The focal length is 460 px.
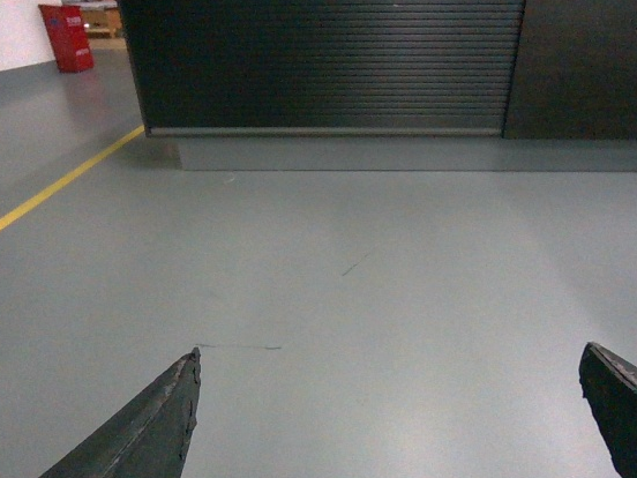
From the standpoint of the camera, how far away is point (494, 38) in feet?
4.989

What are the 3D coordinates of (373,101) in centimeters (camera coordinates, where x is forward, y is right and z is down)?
(164.6, 19.5, -48.6)

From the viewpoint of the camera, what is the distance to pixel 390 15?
1523 millimetres

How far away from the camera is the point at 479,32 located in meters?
1.517

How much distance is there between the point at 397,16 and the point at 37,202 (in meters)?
1.388

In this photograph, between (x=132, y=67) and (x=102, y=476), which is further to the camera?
(x=132, y=67)

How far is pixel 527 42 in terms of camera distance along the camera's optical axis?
1.507 meters

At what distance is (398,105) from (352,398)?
3.716 ft

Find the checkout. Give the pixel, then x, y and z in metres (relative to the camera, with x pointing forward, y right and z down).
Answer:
(328, 49), at (1.588, 0.035, -0.640)

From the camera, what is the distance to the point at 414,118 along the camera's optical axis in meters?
1.658

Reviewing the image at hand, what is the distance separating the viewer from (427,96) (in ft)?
5.320

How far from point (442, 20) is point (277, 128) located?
0.666 metres

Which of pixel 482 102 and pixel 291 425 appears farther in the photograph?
pixel 482 102

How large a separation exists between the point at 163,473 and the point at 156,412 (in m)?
0.013

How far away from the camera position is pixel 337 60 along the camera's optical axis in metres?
1.600

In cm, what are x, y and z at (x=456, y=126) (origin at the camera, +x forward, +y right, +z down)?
(165.6, 49.6, -40.4)

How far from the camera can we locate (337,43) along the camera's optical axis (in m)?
1.576

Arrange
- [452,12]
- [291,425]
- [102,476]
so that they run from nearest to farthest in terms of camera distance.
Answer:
[102,476], [291,425], [452,12]
